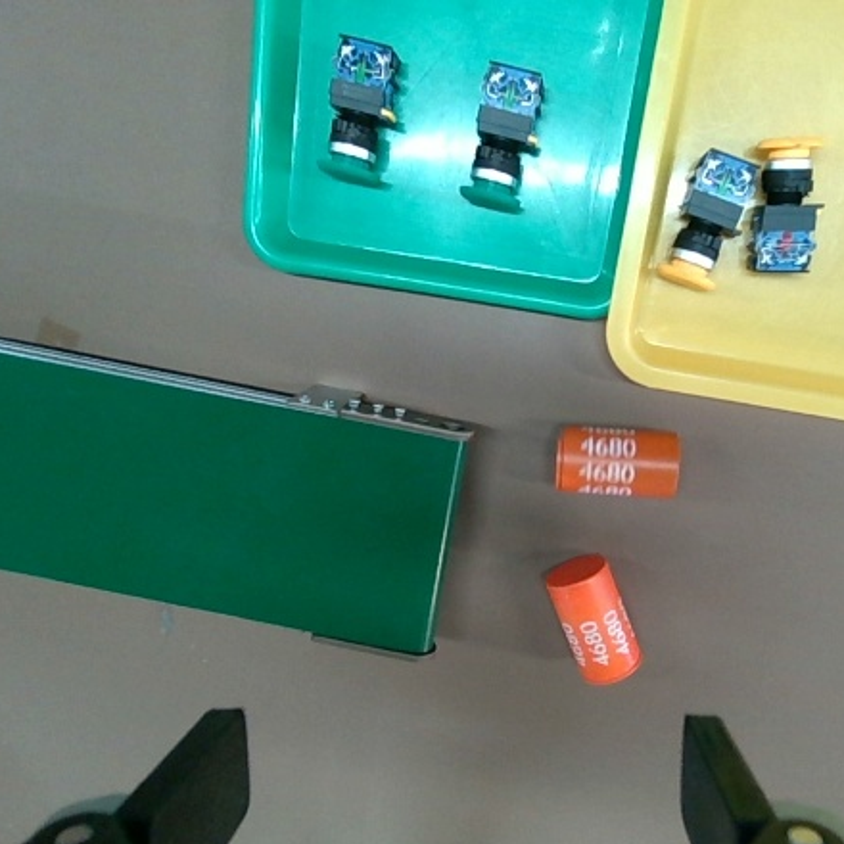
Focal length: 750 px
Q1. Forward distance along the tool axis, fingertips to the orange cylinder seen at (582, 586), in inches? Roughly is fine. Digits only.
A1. 13

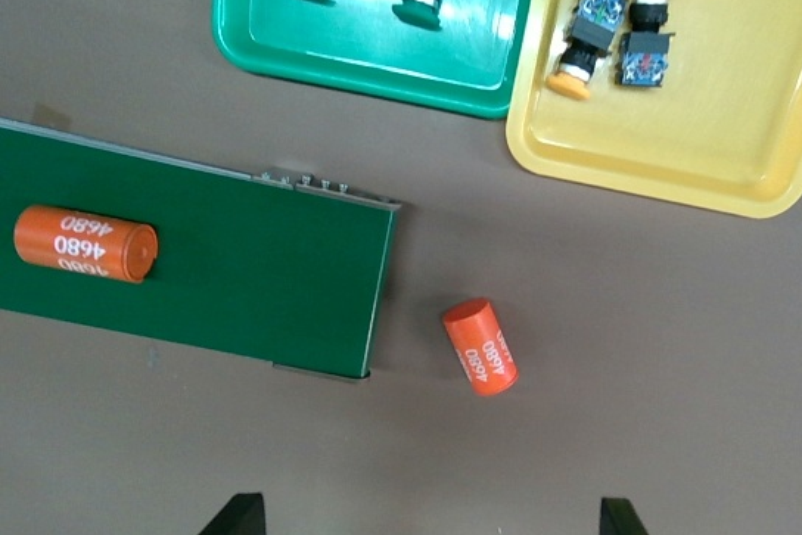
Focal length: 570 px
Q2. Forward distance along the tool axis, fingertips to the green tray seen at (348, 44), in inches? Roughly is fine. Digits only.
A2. 13

